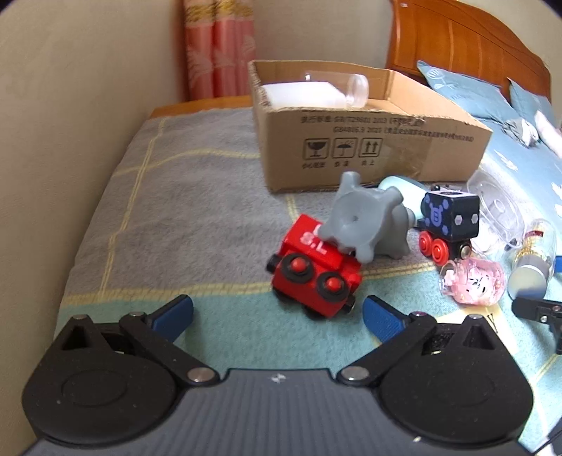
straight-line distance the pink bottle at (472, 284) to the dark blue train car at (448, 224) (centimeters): 4.3
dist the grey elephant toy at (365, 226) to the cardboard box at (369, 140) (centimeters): 9.4
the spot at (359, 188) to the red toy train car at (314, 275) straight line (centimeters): 5.0
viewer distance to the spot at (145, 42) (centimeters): 29.7
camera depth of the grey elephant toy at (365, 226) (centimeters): 12.6
